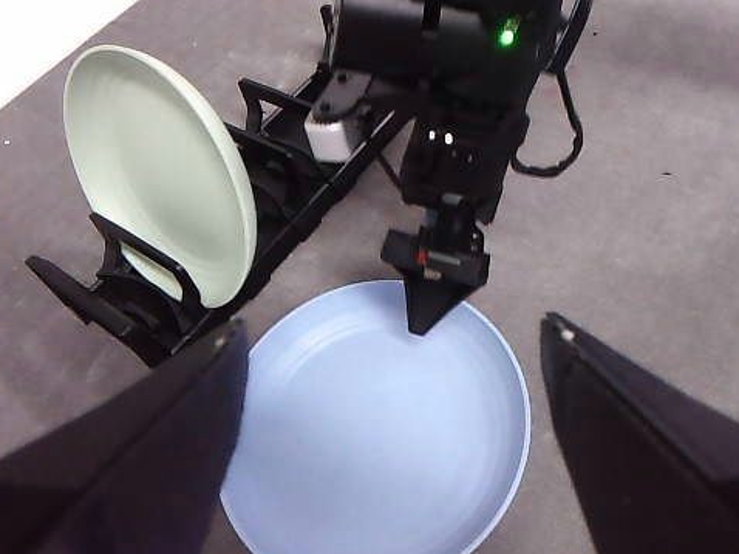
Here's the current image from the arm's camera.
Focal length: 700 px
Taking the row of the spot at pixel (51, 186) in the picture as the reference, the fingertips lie below it.
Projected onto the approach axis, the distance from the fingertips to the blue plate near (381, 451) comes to 251 millimeters.
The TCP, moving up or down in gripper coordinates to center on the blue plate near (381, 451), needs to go 239 millimeters down.
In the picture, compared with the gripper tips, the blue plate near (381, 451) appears lower.
